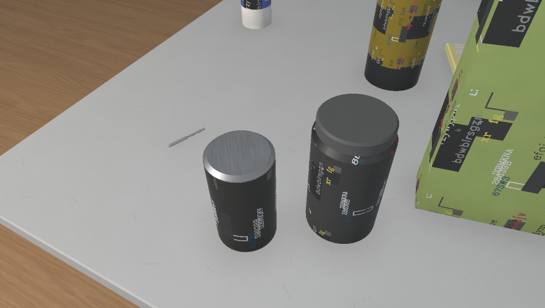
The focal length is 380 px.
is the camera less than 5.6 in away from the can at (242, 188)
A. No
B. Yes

A.

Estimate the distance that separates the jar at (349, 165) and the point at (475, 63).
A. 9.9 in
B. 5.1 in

B.

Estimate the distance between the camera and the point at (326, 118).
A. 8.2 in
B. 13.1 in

B.

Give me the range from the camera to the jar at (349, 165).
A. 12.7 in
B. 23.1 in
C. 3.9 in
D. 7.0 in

A.

